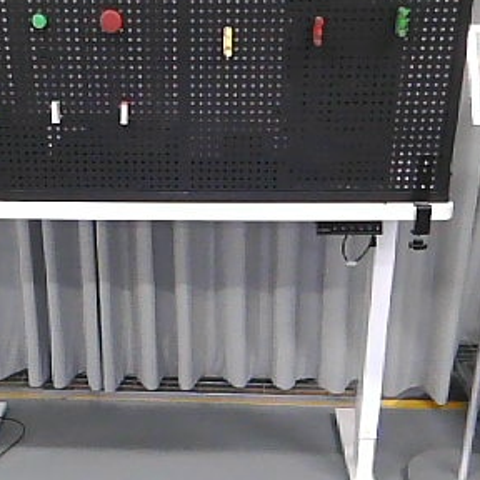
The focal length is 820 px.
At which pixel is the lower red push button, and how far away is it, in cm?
(112, 20), 142.9 cm
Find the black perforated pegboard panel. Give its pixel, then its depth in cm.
(39, 74), 149.1 cm
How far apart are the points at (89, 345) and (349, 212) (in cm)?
116.9
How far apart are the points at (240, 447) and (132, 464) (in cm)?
32.1
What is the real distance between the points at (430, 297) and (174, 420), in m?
0.85
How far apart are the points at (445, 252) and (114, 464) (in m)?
1.10
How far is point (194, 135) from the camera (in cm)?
150.9
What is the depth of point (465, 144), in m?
2.21
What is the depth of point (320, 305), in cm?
243.9
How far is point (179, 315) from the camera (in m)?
2.48
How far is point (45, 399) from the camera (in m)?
2.52
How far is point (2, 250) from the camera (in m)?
2.46
